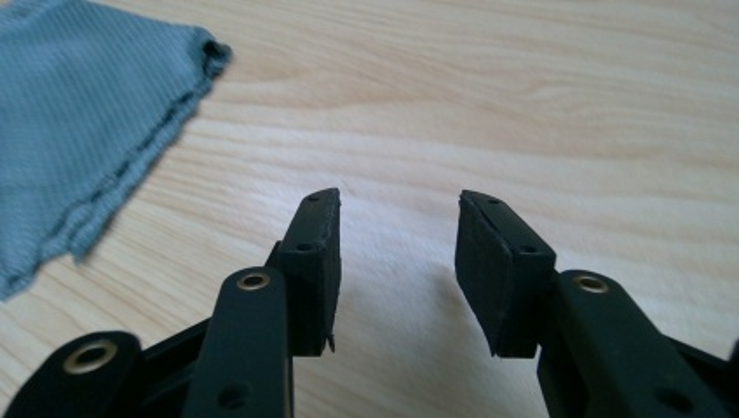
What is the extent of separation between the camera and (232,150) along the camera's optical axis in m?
0.146

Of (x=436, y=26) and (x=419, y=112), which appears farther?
(x=436, y=26)

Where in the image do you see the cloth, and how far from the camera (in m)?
(79,131), 0.154 m

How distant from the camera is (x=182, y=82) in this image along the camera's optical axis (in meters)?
0.167

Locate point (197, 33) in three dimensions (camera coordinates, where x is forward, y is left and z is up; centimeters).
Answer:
(17.8, 8.1, 8.3)

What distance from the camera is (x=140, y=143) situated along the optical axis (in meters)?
0.150

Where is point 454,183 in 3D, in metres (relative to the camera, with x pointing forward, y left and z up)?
(0.135, -0.030, 0.009)

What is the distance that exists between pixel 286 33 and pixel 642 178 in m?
0.163

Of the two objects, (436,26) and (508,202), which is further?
(436,26)

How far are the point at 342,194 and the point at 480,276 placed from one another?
2.51 inches

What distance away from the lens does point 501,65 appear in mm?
165

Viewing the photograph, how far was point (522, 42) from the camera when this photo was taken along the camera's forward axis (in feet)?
0.567

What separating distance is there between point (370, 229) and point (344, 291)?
2.3 centimetres

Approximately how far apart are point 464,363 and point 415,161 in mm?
71

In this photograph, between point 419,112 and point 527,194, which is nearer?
point 527,194

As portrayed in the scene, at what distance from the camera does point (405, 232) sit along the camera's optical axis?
12.6 cm

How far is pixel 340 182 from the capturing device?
13.7cm

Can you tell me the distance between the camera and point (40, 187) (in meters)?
0.141
